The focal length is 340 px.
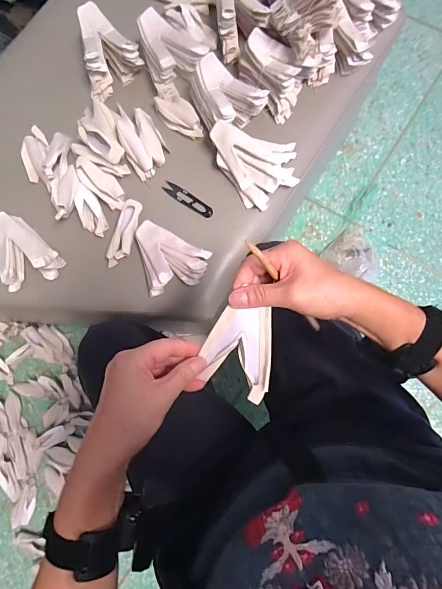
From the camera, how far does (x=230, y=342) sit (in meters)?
0.336

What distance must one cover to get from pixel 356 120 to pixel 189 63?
61.1 cm

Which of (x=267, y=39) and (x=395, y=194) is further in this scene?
(x=395, y=194)

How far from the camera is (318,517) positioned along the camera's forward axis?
0.277 metres

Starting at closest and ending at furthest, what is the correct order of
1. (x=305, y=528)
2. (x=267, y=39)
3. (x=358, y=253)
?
(x=305, y=528) → (x=267, y=39) → (x=358, y=253)

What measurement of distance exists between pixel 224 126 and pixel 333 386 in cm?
42.8

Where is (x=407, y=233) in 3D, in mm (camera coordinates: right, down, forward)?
(522, -169, 964)

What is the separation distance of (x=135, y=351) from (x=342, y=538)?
21.1cm

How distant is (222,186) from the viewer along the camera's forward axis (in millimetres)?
594

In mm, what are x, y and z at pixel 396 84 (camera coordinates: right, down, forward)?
(541, -645, 1061)

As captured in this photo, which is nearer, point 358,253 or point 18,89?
point 18,89

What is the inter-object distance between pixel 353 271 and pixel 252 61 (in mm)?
492

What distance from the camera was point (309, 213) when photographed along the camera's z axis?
975mm

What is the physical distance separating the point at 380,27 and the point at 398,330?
0.640 m

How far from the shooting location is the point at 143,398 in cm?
29.1

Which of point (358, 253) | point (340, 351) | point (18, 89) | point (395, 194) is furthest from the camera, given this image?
point (395, 194)

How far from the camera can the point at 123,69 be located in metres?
0.628

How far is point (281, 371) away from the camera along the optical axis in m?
0.533

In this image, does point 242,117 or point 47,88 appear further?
point 47,88

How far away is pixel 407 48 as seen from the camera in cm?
107.6

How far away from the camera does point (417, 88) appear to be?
1.056m

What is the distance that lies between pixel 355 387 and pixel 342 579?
0.257 meters

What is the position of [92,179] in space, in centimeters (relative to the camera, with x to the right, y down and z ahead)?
(-21.7, -19.4, 58.0)
